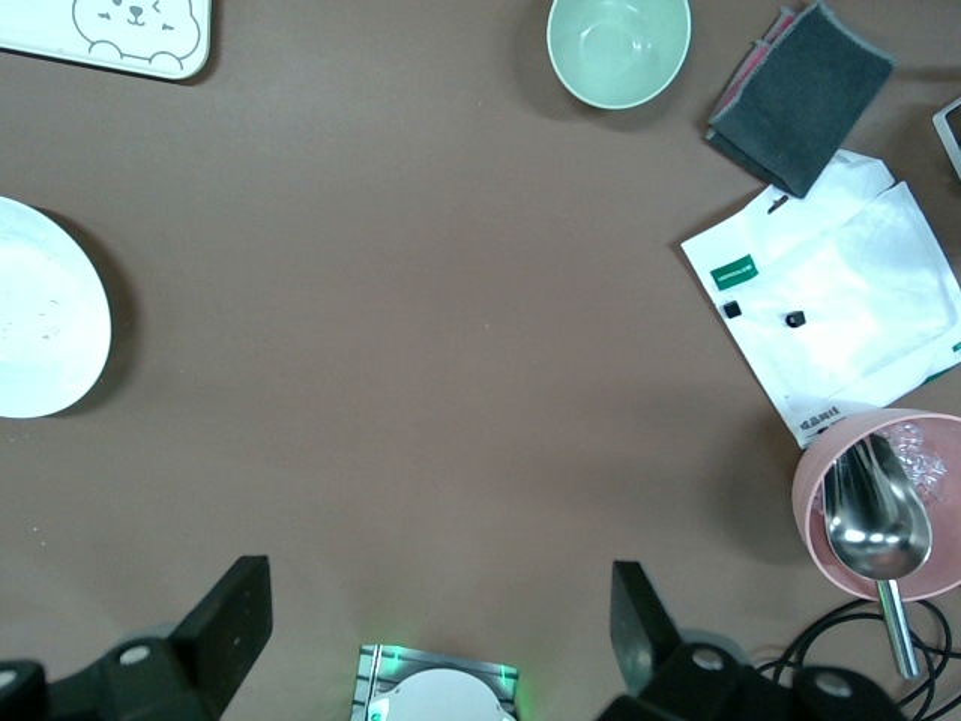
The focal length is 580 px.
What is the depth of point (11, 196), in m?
0.575
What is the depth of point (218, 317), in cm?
60.3
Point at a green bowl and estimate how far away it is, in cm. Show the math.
Pixel: (619, 51)
Opposite edges: (550, 54), (685, 54)
Apparent size = 685 - 550 = 135 px
Physical size ≈ 11.6 cm
Distance from the camera = focal length * physical size / apparent size = 580 * 11.6 / 135 = 49.8 cm
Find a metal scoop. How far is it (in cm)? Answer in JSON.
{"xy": [876, 517], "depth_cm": 57.6}
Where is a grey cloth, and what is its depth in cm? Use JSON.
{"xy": [789, 111], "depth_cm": 52.8}
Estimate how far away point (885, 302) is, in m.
0.582
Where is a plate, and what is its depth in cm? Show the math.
Pixel: (54, 311)
Opposite edges: (55, 223), (55, 412)
Apparent size = 412 - 223 = 189 px
Physical size ≈ 19.2 cm
Distance from the camera = focal length * physical size / apparent size = 580 * 19.2 / 189 = 58.9 cm
